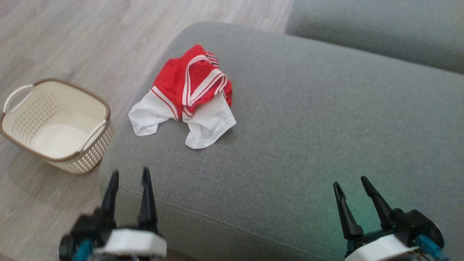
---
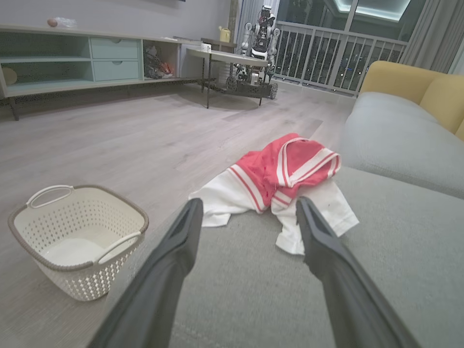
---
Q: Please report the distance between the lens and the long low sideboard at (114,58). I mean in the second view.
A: About 1.9 metres
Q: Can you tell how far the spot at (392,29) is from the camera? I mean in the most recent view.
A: About 3.2 metres
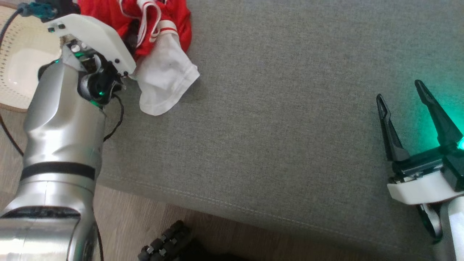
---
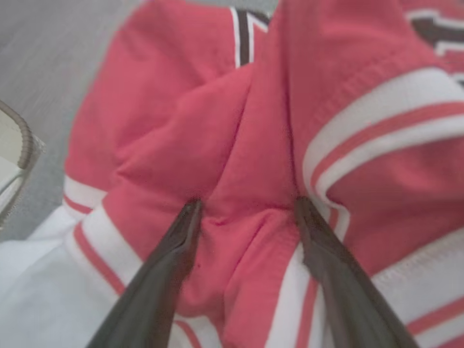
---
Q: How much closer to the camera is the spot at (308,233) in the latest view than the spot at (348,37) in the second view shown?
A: 3.4 metres
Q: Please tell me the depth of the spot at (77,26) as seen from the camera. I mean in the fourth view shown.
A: About 0.6 metres
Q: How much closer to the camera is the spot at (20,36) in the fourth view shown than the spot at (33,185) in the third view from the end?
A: 0.4 metres
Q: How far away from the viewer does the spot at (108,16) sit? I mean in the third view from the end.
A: About 2.1 metres
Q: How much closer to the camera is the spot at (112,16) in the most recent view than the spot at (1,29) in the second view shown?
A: 0.7 metres
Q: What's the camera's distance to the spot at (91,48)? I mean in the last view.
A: About 0.6 metres
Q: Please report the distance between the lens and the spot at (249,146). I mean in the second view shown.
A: About 1.6 metres
